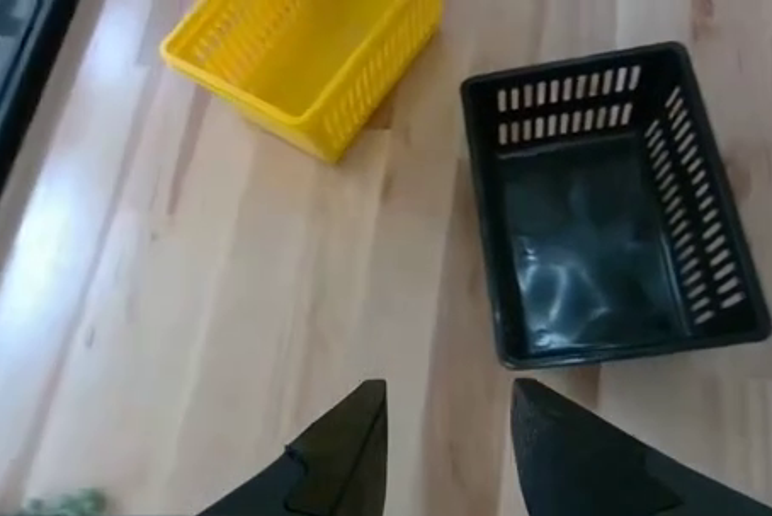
The approach-axis offset between the TCP and the yellow basket at (x=305, y=60) is 0.321m.
The approach-axis offset between the TCP and the black basket at (x=618, y=261) is 0.195m.
Measured in the wrist cam image, the yellow basket at (x=305, y=60)'s vertical distance from the end effector's aim line is 0.089m up.
I need to move sideways to line up with the yellow basket at (x=305, y=60), and the move is 0.081m left.
Measured against the claw, the black basket at (x=618, y=261) lies right.
